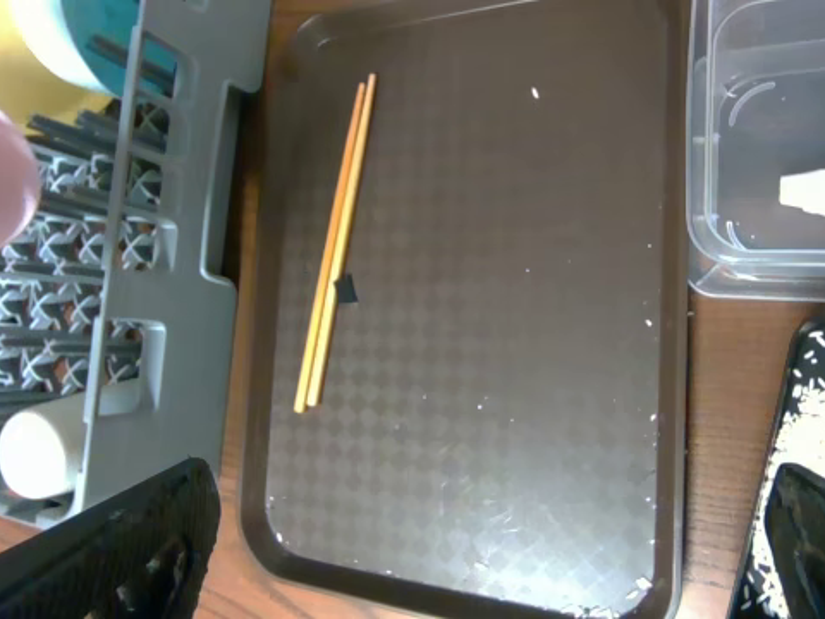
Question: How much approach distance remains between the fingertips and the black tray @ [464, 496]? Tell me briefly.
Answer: About 0.20 metres, forward only.

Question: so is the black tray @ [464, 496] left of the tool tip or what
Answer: Yes

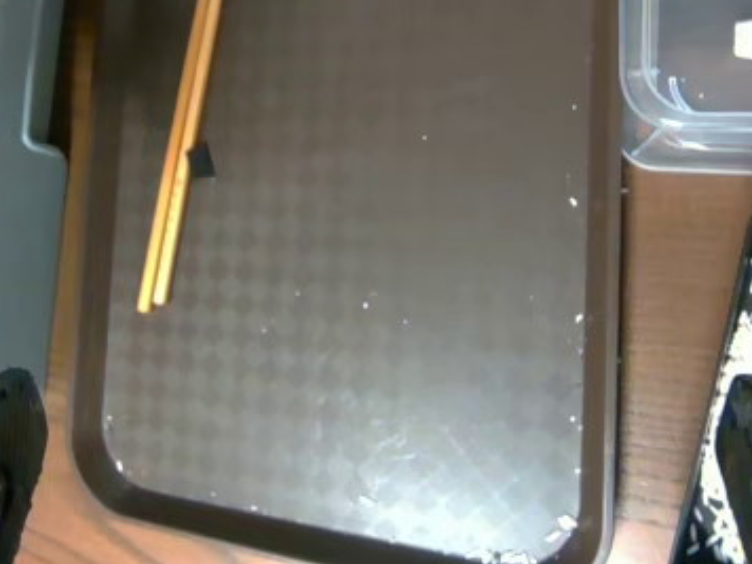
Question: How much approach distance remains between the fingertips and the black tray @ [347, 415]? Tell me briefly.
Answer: About 0.20 metres, forward only.

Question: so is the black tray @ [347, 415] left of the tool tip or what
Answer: Yes

